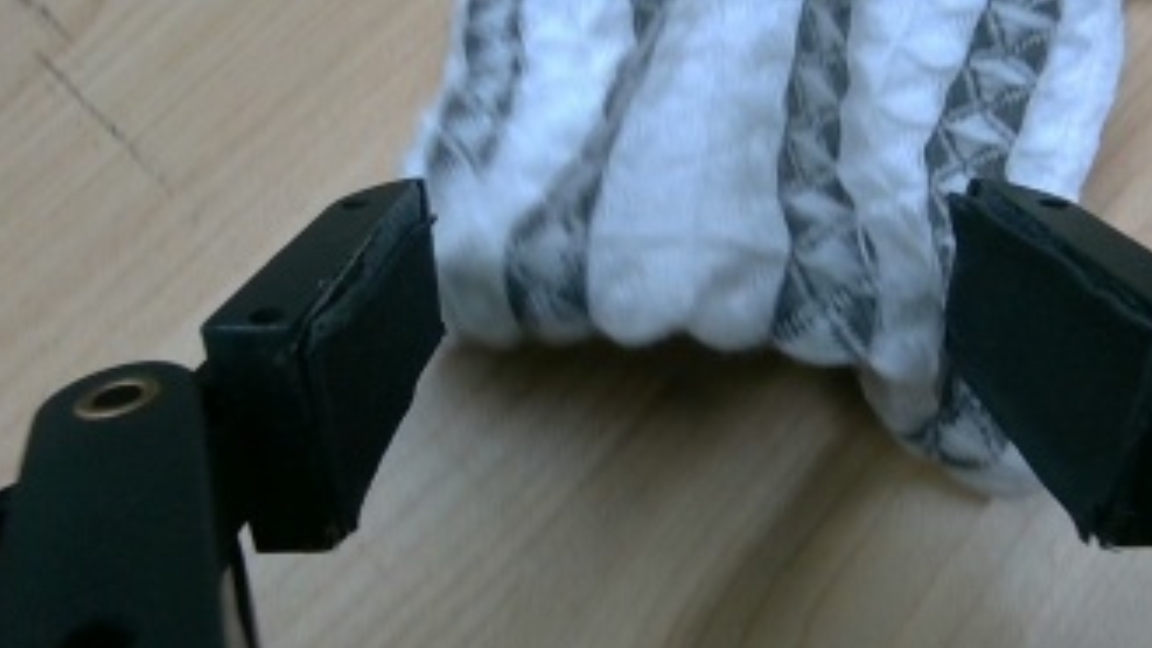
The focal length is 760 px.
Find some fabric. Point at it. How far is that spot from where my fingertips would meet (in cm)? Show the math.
Where the fingertips would meet: at (712, 262), depth ≈ 11.2 cm
Fabric: at (789, 22), depth ≈ 12.2 cm
Forward = object depth - fingertip depth = 12.2 - 11.2 = 1.0 cm
Right of the fingertips ≈ 1.3 cm
Down from the fingertips ≈ -3.8 cm
Total distance = √(forward² + right² + down²) = √(1.0² + 1.3² + (-3.8)²) = 4.1 cm
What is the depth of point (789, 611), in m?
0.120
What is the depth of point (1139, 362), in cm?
6.9
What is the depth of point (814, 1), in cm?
12.5
